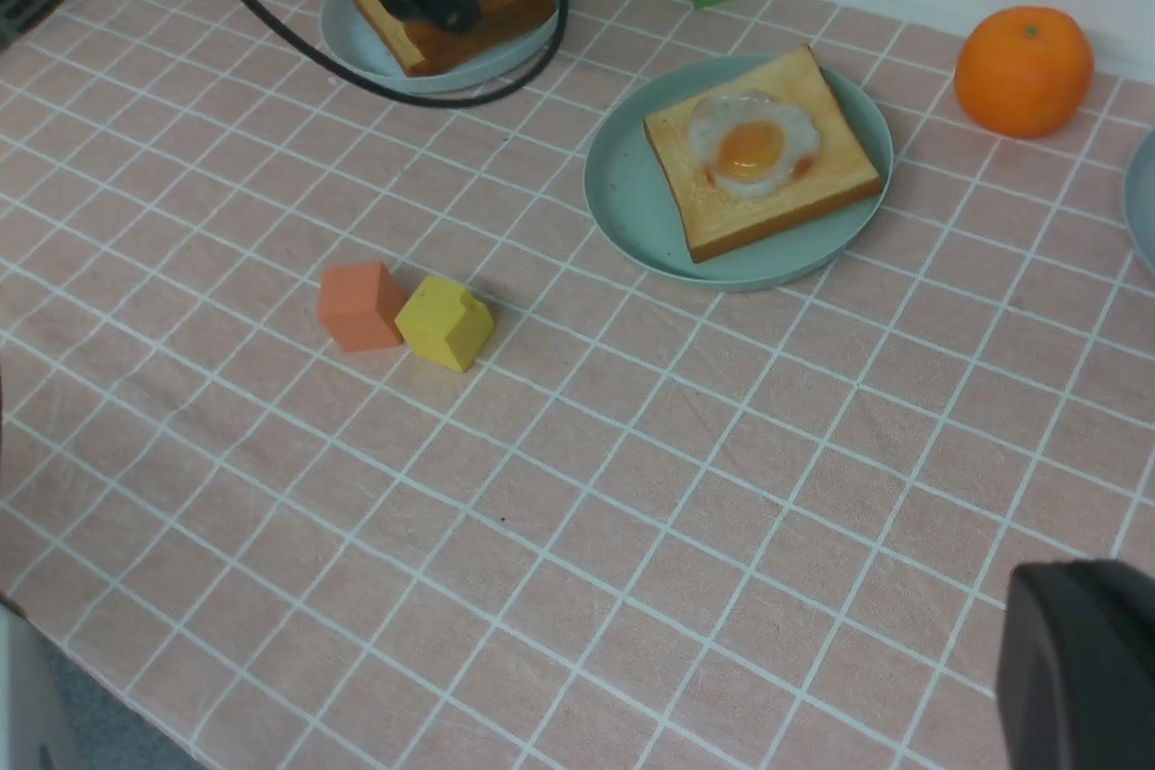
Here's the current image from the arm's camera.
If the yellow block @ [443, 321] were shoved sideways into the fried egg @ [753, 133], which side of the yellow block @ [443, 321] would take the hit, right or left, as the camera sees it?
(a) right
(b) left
a

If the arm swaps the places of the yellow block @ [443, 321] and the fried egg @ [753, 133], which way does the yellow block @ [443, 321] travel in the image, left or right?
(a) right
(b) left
a

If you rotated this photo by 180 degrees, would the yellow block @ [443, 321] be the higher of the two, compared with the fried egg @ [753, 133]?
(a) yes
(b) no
a

